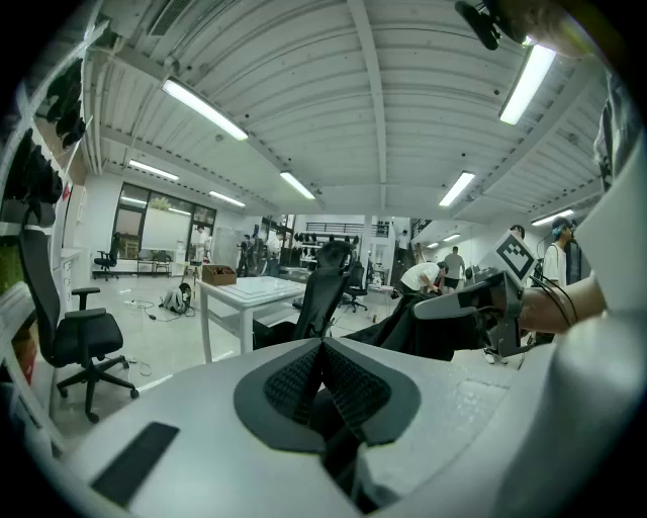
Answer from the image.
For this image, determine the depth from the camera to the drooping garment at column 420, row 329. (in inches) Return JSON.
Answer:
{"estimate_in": 6.8}
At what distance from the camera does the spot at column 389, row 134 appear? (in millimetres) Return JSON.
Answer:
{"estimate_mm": 1691}
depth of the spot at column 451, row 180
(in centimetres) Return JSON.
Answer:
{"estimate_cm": 231.5}
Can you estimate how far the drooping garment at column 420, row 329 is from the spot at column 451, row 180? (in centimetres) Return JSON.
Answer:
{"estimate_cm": 368.0}
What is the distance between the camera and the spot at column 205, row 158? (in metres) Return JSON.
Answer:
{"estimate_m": 2.473}
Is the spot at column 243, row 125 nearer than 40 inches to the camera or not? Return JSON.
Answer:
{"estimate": false}
